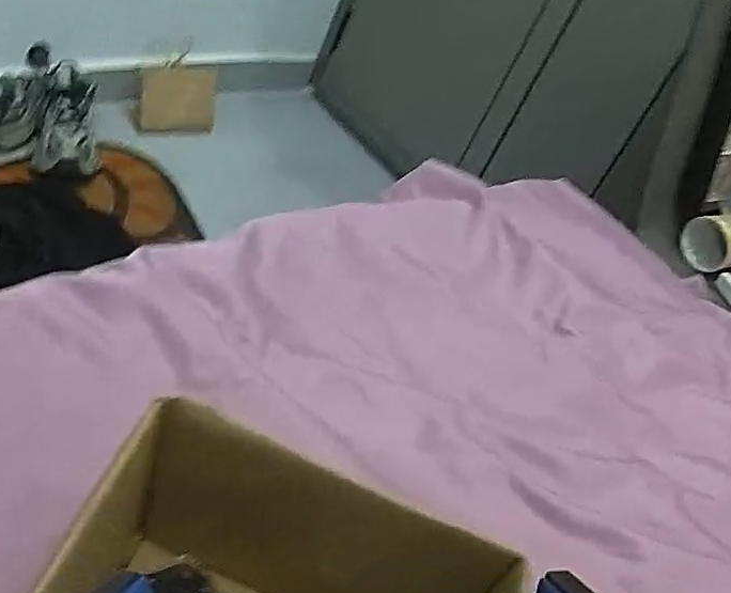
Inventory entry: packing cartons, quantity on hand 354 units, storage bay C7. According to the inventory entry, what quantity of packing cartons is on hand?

The entry records 354 units of packing cartons on hand.

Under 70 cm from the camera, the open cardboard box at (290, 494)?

yes

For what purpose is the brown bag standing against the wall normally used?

Carrying goods or purchases.

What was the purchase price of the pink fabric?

The price of the pink fabric cannot be determined from the photo.

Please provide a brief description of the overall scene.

The photo shows an indoor room in which an open cardboard box rests on a surface covered with pink fabric. Beyond it are a pale floor, a brown paper bag by the wall, and a patterned orange and dark mat. Large grey panels stand at the upper right.

